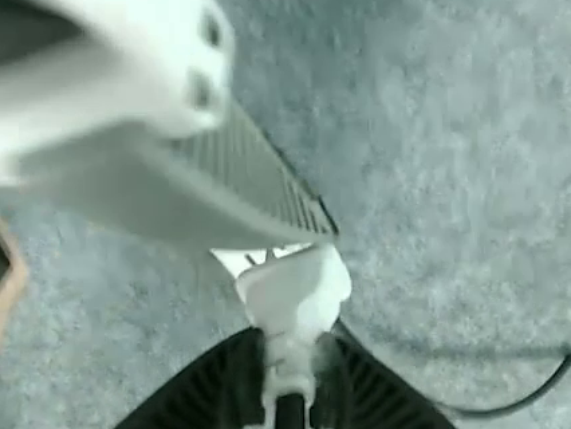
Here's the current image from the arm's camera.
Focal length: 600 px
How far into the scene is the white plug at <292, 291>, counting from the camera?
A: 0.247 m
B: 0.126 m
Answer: B
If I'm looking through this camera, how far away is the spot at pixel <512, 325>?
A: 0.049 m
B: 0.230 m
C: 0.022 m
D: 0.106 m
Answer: B
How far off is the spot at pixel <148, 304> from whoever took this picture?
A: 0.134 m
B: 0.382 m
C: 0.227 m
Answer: C
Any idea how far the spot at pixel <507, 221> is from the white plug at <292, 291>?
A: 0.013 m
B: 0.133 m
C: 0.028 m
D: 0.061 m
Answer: B
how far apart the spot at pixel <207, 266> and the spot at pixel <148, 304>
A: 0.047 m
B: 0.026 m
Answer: B
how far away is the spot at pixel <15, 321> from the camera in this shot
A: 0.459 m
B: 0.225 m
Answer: B
